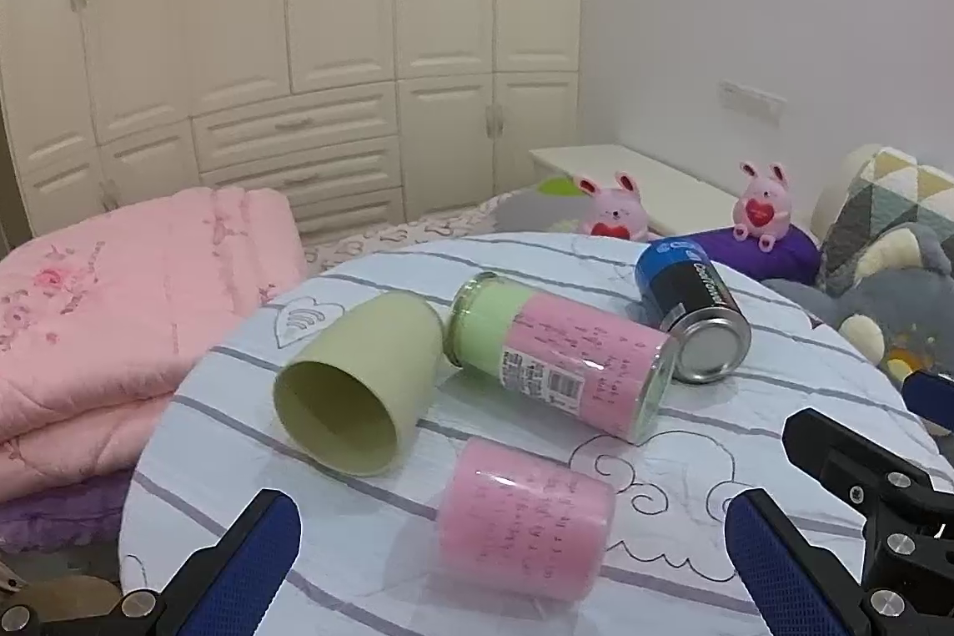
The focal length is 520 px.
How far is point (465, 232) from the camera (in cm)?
154.7
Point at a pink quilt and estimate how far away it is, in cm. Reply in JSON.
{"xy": [105, 306], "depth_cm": 72.2}
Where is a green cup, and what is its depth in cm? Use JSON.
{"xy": [351, 401], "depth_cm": 30.9}
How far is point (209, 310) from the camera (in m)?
0.769
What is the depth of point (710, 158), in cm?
144.9
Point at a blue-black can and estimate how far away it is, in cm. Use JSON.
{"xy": [689, 303], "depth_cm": 32.3}
